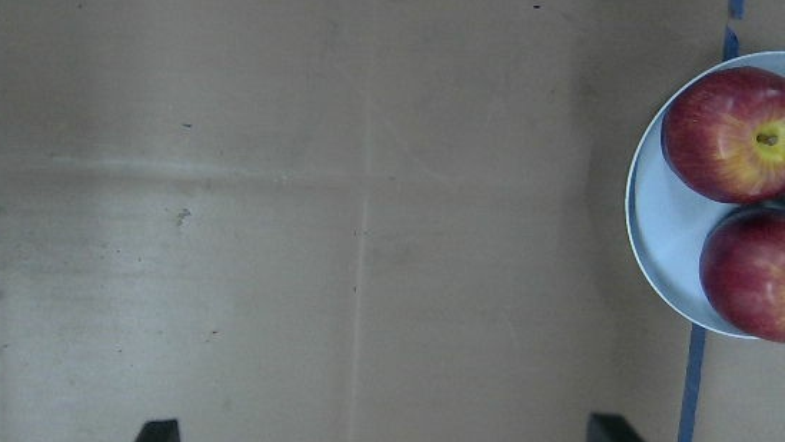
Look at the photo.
gripper needs to line up with the plate at (x=672, y=221). which way should it move sideways, left or right?
Options: right | left
Answer:
right
From the camera's view, is the gripper positioned to the right of the apple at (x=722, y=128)?
Options: Yes | No
Answer:
No
In the image, does the apple appear up or down from the plate at (x=672, y=221)?
Options: down | up
Answer:
up
